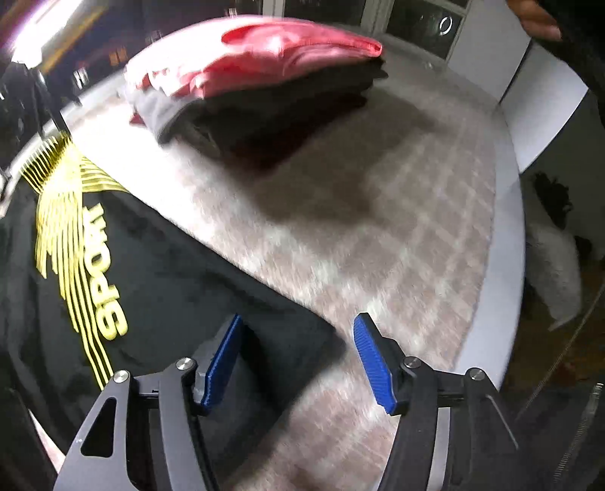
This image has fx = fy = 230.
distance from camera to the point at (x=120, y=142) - 195 mm
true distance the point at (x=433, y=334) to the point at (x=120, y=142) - 374 mm
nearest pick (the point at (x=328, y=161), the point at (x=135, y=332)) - The point at (x=135, y=332)
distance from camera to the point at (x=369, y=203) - 187 mm
